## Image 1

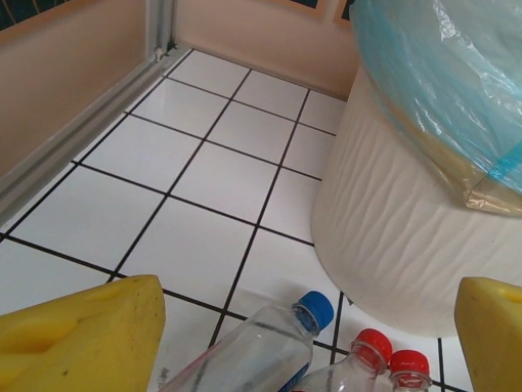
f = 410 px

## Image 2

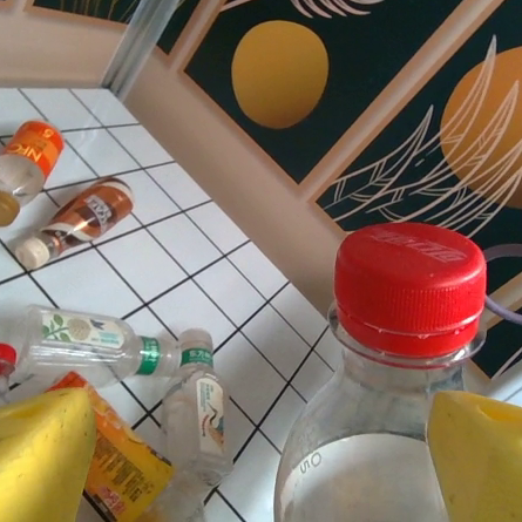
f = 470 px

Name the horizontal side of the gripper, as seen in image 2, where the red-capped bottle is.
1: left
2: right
2
